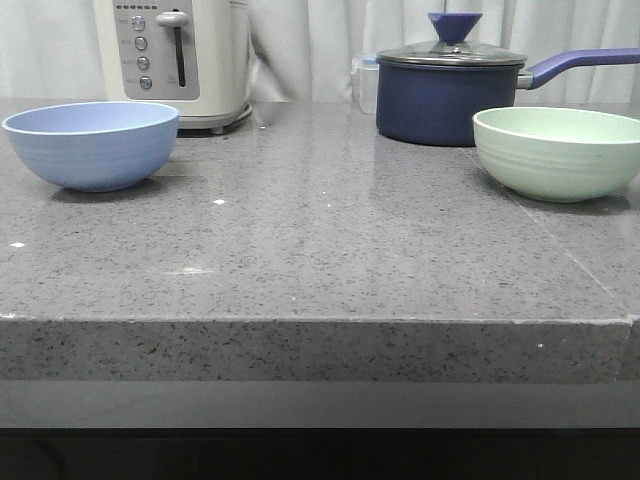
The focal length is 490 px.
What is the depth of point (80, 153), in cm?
36.0
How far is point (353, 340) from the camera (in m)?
0.248
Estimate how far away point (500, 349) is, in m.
0.250
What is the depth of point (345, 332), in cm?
24.6
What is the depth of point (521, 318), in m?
0.244
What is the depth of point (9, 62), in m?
0.816
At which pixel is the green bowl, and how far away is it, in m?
(559, 155), 0.341 m
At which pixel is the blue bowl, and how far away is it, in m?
(78, 146), 0.356 m
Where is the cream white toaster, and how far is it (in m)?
(191, 57), 0.544 m
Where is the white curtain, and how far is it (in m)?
(300, 50), 0.838 m
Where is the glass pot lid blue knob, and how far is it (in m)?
(454, 28), 0.553 m
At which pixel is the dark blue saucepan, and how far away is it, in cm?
(433, 94), 52.5 cm
